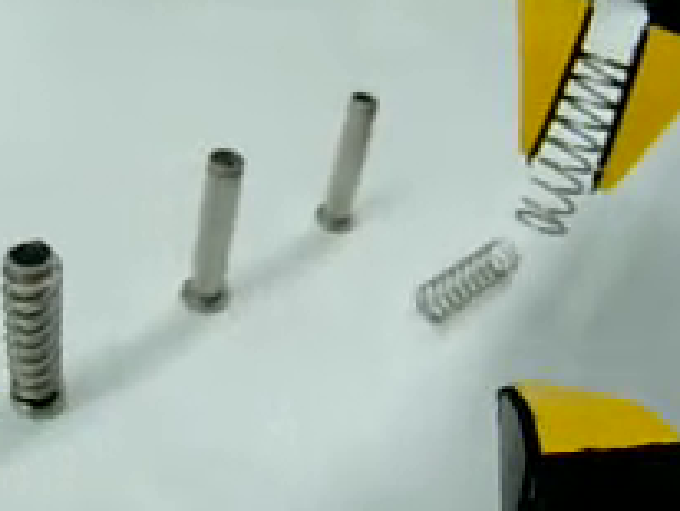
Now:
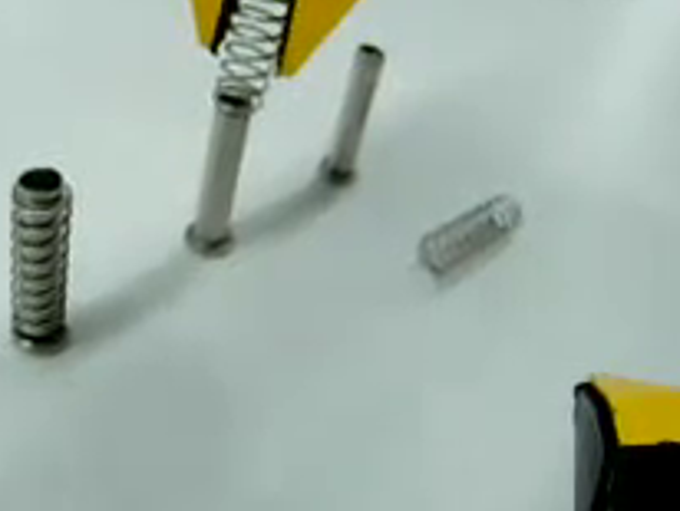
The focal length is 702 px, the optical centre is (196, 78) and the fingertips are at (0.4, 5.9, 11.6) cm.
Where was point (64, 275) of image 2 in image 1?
[57, 343]
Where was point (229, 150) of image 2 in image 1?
[222, 207]
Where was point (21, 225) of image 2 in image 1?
[12, 298]
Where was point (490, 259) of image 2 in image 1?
[489, 305]
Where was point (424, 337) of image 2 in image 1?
[423, 385]
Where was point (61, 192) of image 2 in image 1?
[50, 264]
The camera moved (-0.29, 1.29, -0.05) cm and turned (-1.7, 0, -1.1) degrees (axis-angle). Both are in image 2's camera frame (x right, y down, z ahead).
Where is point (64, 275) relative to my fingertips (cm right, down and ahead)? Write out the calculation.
Same point in image 1: (57, 343)
Lens distortion: too large to triangulate
Estimated depth ≈ 18.3 cm
Right of the camera ≈ -3.6 cm
Down from the camera ≈ 5.3 cm
From the fingertips = (right, down, depth) − fingertips = (-3.6, 5.3, 18.3) − (0.4, 5.9, 11.6) = (-4.0, -0.6, 6.7) cm
Is that point where the fingertips would close? no
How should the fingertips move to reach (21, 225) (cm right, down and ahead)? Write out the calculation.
Same point in image 1: (12, 298)
Lens distortion: too large to triangulate
Estimated depth ≈ 16.8 cm
Right of the camera ≈ -4.4 cm
Down from the camera ≈ 3.7 cm
From the fingertips = (right, down, depth) − fingertips = (-4.4, 3.7, 16.8) − (0.4, 5.9, 11.6) = (-4.8, -2.2, 5.2) cm
Is that point where the fingertips would close? no
